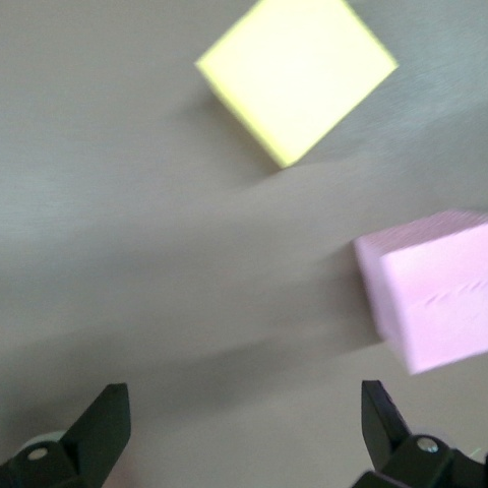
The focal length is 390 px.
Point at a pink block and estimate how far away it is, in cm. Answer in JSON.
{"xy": [442, 280], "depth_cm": 18.7}
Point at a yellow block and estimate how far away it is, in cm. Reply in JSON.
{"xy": [295, 65], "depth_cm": 16.8}
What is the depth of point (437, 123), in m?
0.230
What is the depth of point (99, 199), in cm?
23.4
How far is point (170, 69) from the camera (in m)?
0.224
